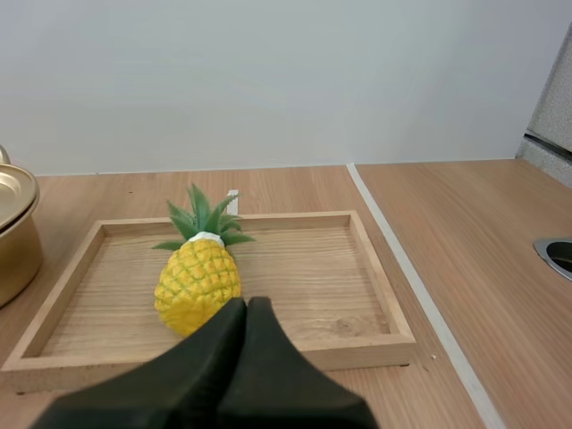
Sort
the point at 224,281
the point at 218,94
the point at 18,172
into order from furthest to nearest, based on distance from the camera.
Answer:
the point at 218,94
the point at 18,172
the point at 224,281

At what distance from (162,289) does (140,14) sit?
0.31 meters

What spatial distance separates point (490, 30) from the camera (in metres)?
0.41

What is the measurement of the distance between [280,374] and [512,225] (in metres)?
0.39

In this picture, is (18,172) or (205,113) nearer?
(18,172)

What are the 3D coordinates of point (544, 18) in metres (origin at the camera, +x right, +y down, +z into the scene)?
(0.309, -0.240, 0.414)

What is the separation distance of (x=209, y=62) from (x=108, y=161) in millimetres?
190

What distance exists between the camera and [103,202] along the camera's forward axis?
408mm

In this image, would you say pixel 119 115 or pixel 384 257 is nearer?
pixel 384 257

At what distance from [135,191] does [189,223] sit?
192mm

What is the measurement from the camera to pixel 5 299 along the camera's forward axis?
0.27 m

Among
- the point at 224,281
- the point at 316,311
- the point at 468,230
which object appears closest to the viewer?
the point at 224,281

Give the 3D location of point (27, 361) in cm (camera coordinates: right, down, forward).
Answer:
(-16.2, 8.9, 21.3)

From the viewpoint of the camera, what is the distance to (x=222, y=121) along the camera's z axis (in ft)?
1.45

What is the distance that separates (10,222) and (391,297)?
0.937 feet

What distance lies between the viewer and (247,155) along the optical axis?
1.544ft

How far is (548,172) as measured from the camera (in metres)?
0.47

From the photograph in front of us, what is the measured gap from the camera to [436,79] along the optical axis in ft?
1.44

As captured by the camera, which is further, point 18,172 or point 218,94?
point 218,94

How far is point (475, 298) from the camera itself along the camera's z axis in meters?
0.29

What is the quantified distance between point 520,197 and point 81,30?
0.54 metres

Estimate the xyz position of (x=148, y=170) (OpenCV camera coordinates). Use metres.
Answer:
(-0.189, -0.065, 0.468)

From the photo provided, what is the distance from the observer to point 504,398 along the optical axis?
21.7cm
